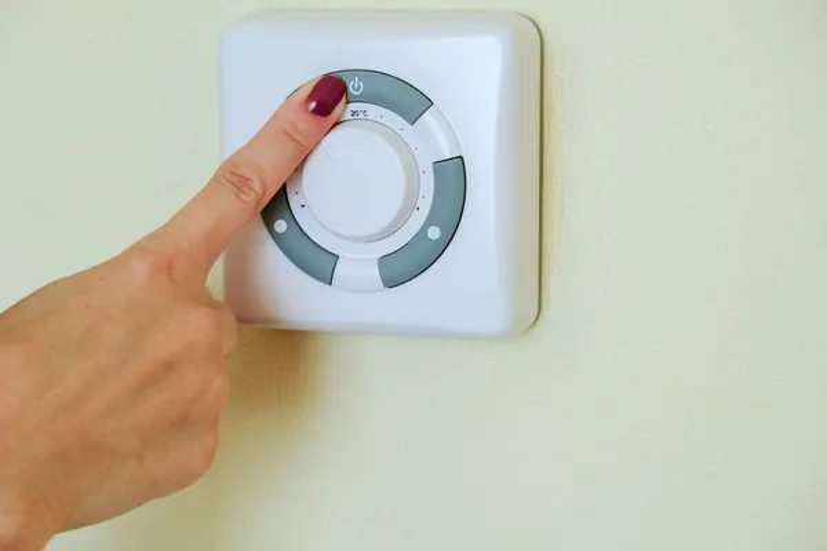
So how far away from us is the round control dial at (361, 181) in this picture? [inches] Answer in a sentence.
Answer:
The round control dial at (361, 181) is at a depth of 20.5 inches.
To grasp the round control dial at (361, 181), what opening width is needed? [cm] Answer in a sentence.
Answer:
The width of the round control dial at (361, 181) is 3.6 centimetres.
